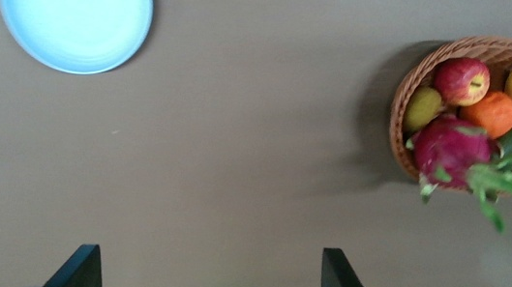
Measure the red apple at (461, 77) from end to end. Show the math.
Physical size ≈ 6.8 cm
Edge pixels: (461, 58), (461, 104)
Size in pixels = 104 − 58 = 46 px
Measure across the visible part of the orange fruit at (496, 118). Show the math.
Physical size ≈ 6.0 cm
Edge pixels: (479, 101), (508, 130)
Size in pixels = √((508 − 479)² + (130 − 101)²) = 41 px
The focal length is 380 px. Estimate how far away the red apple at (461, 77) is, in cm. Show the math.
Distance from the camera = focal length × physical size / size in pixels = 380 × 6.8 / 46 = 56.2 cm
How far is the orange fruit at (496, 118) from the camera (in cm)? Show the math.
Distance from the camera = focal length × physical size / size in pixels = 380 × 6.0 / 41 = 55.6 cm
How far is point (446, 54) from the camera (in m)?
0.536
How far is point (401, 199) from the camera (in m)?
0.671
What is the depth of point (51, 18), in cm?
52.3
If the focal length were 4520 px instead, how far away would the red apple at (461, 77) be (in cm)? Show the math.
Distance from the camera = focal length × physical size / size in pixels = 4520 × 6.8 / 46 = 668.2 cm
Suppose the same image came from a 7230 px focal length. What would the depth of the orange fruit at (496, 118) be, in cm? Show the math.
Distance from the camera = focal length × physical size / size in pixels = 7230 × 6.0 / 41 = 1058.0 cm
